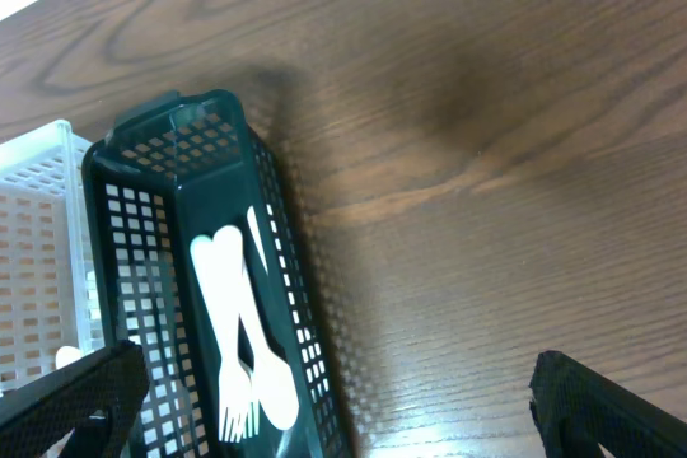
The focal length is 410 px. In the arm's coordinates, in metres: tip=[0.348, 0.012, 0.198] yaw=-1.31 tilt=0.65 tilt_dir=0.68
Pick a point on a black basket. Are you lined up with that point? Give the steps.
Black basket: pixel (180, 167)
Going straight down, the gripper lands at: (424, 320)
Offset right in the image ≈ -0.184 m
Offset up in the image ≈ 0.117 m
Image right, in the arm's axes = (cos(yaw), sin(yaw)) = (cos(-1.31), sin(-1.31)) = (0.258, -0.966)
Image up, in the arm's axes = (-sin(yaw), cos(yaw)) = (0.966, 0.258)
Move = offset right × image right + offset up × image up = -0.184 × (0.258, -0.966) + 0.117 × (0.966, 0.258) = (0.066, 0.208) m
Goal = tip + move = (0.348, 0.012) + (0.066, 0.208) = (0.414, 0.220) m
Distance to move = √(0.066² + 0.208²) = 0.218 m
Lined up (within 0.02 m)? 0.218 ≥ 0.02, so no
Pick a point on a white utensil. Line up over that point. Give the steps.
White utensil: pixel (216, 262)
Going straight down, the gripper lands at: (424, 320)
Offset right in the image ≈ -0.156 m
Offset up in the image ≈ 0.043 m
Image right, in the arm's axes = (cos(yaw), sin(yaw)) = (cos(-1.31), sin(-1.31)) = (0.258, -0.966)
Image up, in the arm's axes = (-sin(yaw), cos(yaw)) = (0.966, 0.258)
Move = offset right × image right + offset up × image up = -0.156 × (0.258, -0.966) + 0.043 × (0.966, 0.258) = (0.001, 0.162) m
Goal = tip + move = (0.348, 0.012) + (0.001, 0.162) = (0.349, 0.174) m
Distance to move = √(0.001² + 0.162²) = 0.162 m
Already lined up (within 0.02 m)? 0.162 ≥ 0.02, so no
